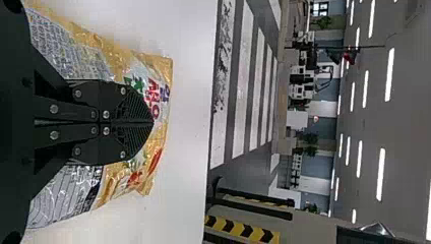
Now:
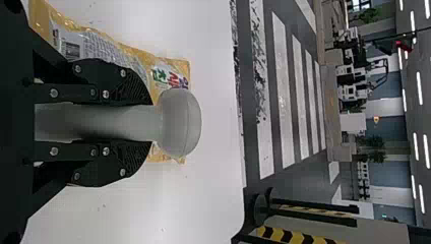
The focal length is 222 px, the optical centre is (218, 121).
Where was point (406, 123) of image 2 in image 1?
[336, 125]
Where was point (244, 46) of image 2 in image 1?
hidden
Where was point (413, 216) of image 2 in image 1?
[327, 202]
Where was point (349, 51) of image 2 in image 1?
[304, 53]
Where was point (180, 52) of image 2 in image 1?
[156, 43]
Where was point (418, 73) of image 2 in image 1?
[353, 84]
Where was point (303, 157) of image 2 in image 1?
[251, 148]
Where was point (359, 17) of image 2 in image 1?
[317, 22]
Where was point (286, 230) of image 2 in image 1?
[228, 220]
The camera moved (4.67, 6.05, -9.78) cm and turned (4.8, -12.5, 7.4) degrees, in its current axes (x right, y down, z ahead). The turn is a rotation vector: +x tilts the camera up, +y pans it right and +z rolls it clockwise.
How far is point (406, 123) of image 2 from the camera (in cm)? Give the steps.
Same point in image 1: (336, 125)
Lens distortion: small
Corrected for the turn = (336, 125) rotated by (-4.8, 12.5, -7.4) degrees = (409, 125)
Disparity in x = 409 - 406 = 3 px, too small to triangulate
Depth ≈ 1122.0 cm
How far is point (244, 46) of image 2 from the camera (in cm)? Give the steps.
Same point in image 1: hidden, so can't triangulate
Depth ≈ 235.3 cm
